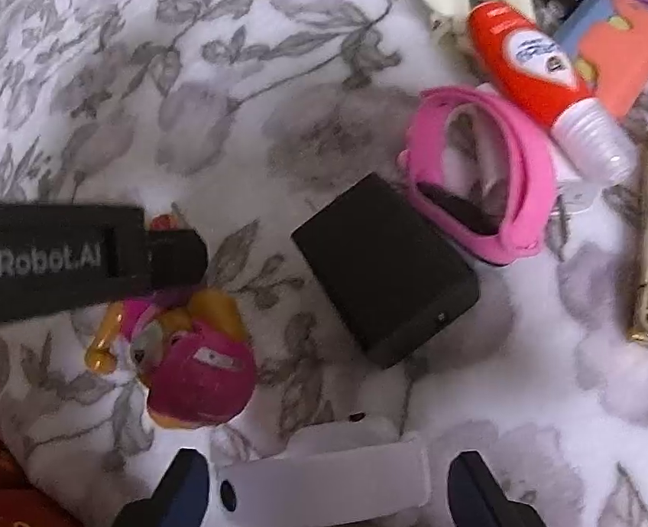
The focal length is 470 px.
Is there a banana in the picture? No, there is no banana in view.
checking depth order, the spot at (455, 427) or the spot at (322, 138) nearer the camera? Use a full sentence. Comparing the spot at (455, 427) with the spot at (322, 138), the nearer to the camera is the spot at (455, 427).
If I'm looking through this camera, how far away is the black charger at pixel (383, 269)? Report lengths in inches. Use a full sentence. The black charger at pixel (383, 269) has a depth from the camera of 5.5 inches.
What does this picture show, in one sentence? It shows assorted small items, including a black box-shaped object, a pink band, a small toy figure and a red tube, on a floral cloth with parts of a robot gripper in view.
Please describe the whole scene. A pale cloth printed with grey flowers and leaves is scattered with small items. A black block sits near the middle, with a pink band and a red tube with a clear cap to its upper right, and a pink and orange toy to its left. Black gripper parts and a white object are at the bottom, and a black piece with white lettering comes in from the left.
